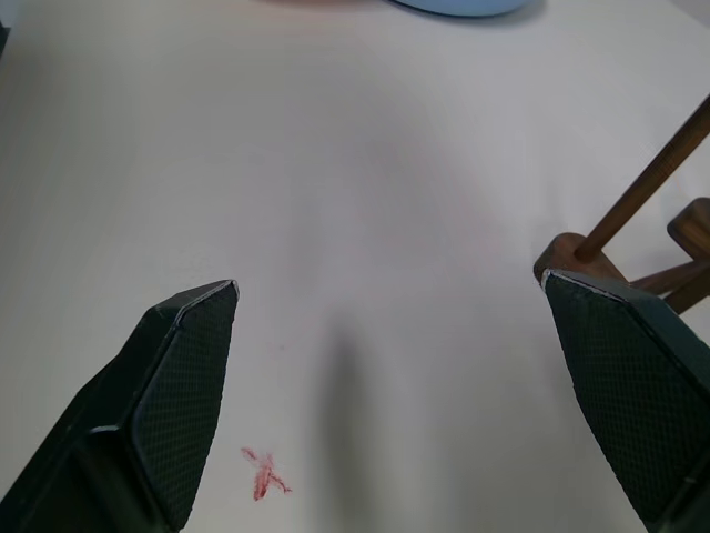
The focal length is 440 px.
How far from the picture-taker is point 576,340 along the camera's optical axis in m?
0.088

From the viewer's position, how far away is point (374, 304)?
18.2 cm

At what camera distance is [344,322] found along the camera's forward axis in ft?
0.575

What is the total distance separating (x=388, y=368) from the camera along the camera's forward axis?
0.167m

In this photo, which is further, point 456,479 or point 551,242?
point 551,242

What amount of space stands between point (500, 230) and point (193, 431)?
0.605 feet

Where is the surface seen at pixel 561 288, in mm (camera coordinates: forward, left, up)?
(94, -46, -5)

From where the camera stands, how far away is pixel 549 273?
0.100 meters

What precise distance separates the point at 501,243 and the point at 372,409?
0.108m

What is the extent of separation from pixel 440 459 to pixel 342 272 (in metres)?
0.082

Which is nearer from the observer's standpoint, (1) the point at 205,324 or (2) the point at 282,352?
(1) the point at 205,324

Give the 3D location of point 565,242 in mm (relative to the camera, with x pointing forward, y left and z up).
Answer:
(204, -101, 11)

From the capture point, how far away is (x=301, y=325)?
172 millimetres

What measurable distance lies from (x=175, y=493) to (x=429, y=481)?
101mm

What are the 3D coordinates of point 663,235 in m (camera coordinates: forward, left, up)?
(0.232, -0.169, 0.016)

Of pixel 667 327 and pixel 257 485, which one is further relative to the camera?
pixel 257 485

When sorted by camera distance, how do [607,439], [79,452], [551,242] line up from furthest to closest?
1. [551,242]
2. [607,439]
3. [79,452]

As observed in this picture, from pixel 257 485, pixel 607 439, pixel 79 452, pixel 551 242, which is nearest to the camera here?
pixel 79 452

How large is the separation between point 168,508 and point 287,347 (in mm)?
101

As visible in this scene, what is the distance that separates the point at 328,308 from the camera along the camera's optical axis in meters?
0.178

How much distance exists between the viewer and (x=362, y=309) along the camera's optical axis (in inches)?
7.07

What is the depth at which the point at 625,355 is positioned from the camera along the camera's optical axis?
0.073 metres
